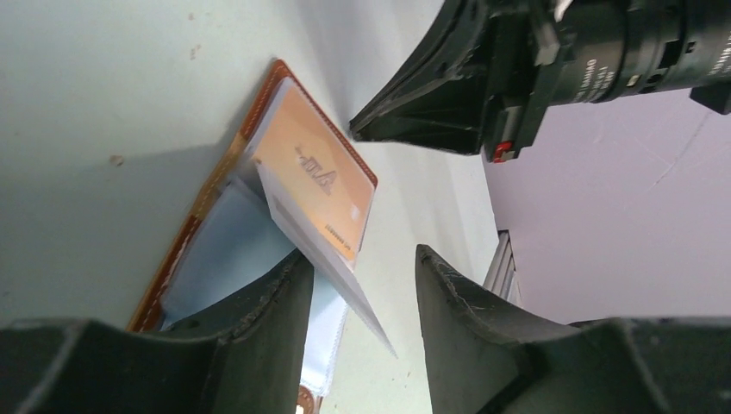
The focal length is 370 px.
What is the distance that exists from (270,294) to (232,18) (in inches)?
5.51

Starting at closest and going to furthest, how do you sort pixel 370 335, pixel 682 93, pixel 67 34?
1. pixel 67 34
2. pixel 370 335
3. pixel 682 93

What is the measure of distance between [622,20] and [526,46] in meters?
0.05

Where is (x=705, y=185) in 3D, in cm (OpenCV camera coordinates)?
(47.9, -3.2, 52.0)

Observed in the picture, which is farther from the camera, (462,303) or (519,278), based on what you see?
(519,278)

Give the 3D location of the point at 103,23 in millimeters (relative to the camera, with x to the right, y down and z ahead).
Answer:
(-87, -61, 122)

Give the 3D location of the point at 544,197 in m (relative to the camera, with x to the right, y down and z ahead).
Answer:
(0.299, -0.018, 0.624)

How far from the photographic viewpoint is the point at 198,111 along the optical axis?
148 mm

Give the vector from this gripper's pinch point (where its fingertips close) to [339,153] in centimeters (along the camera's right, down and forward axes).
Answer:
(-1.5, -5.0, 6.4)

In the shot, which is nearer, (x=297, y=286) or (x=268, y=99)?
(x=297, y=286)

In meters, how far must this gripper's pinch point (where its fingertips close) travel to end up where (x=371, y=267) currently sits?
0.10

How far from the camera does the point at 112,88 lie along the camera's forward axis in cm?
12.1

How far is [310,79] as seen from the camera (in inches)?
8.57

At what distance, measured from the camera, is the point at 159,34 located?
0.14 m

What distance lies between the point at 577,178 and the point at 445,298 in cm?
59.7

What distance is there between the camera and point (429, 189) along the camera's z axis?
0.36 metres

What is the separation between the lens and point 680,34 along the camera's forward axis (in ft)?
0.53

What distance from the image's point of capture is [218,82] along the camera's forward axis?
0.521ft

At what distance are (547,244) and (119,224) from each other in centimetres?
66.4

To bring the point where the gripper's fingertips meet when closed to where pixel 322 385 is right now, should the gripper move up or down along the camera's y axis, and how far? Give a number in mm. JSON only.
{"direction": "down", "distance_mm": 69}

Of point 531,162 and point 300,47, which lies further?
point 531,162

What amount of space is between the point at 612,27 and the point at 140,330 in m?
0.22

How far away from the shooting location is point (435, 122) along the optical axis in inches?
8.47

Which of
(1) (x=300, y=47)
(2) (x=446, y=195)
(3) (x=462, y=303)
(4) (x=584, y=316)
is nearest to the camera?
(3) (x=462, y=303)

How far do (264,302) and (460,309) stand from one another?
45 millimetres

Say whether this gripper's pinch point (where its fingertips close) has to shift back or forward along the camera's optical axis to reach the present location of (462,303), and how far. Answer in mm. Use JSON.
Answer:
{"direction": "back", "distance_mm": 63}

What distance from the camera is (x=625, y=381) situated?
0.109ft
